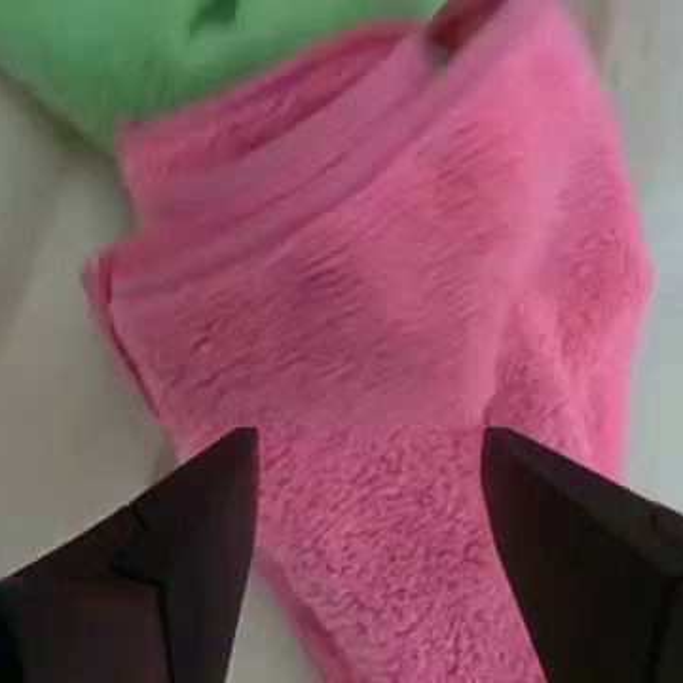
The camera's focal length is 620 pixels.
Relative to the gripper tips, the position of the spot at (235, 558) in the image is lower.
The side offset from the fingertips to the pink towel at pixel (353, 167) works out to 0.004 m to the left.
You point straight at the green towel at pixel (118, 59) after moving 0.053 m to the left and 0.067 m up.
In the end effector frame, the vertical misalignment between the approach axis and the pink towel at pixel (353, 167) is 0.046 m up.
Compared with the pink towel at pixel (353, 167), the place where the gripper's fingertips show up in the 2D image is lower.
